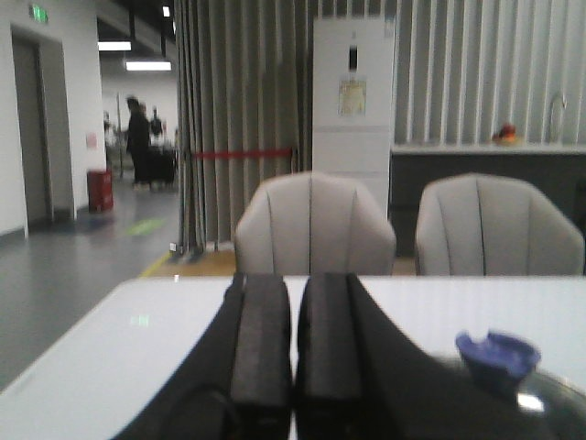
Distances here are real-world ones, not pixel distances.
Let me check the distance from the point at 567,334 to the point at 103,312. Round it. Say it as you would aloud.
Seventy-one centimetres.
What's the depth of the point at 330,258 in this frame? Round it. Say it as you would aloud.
One hundred thirty-seven centimetres.
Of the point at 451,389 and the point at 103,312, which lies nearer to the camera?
The point at 451,389.
